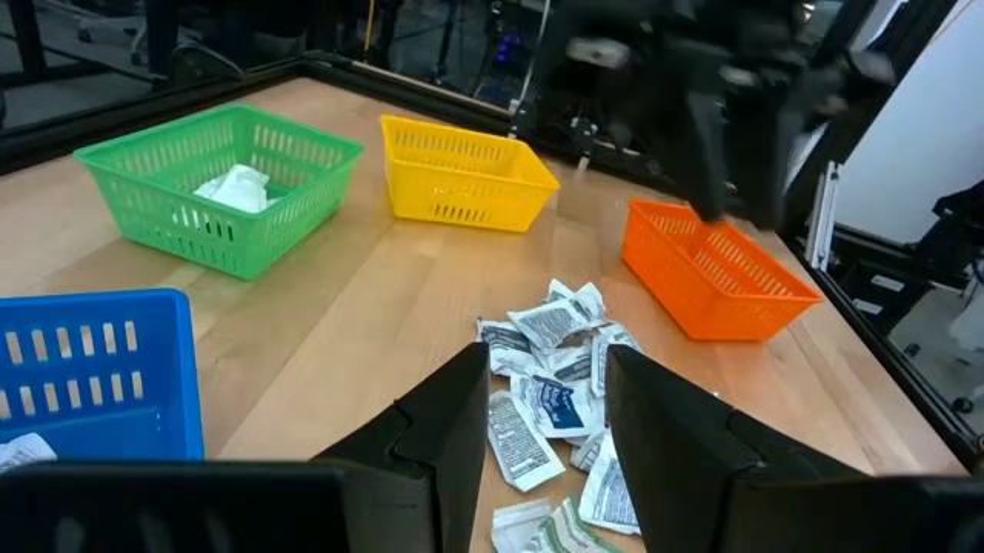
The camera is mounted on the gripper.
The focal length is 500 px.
1. The green bin at <240, 132> sits toward which compass direction, west or east, if this photo was taken with the camera level and looking north?
west
2. Turning the picture 90 degrees clockwise into portrait, which half would hold the blue bin at <97, 347>, the top or bottom?
top
